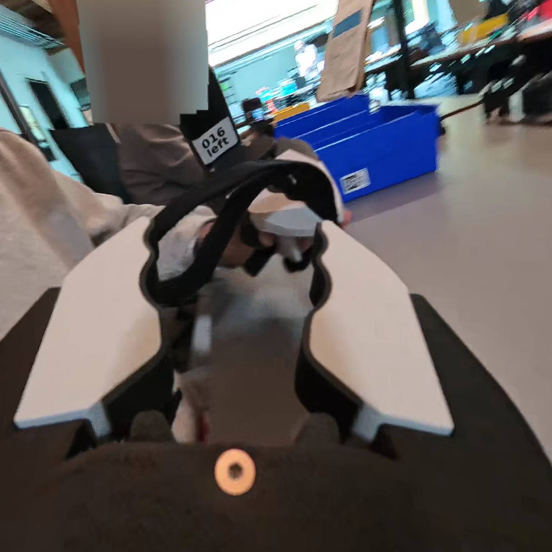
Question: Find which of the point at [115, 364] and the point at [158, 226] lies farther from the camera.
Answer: The point at [158, 226].

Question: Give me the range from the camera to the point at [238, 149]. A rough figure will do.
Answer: 30 centimetres.

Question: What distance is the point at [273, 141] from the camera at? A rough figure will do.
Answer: 28 centimetres.

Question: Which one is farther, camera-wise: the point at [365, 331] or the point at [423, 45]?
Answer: The point at [423, 45].

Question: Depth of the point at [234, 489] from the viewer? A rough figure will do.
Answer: 6 centimetres.

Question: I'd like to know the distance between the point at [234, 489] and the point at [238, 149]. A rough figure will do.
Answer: 28 centimetres.

